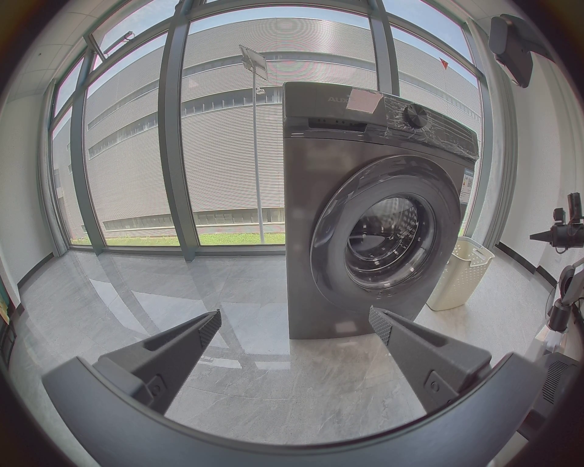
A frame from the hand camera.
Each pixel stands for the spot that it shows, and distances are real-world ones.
The spot at (189, 353) and the spot at (349, 214) are 0.362 m apart.
From the look of it, the spot at (270, 352) is 0.534 m from the camera.
Out of the spot at (257, 232) and the spot at (415, 302), closest to the camera is the spot at (415, 302).
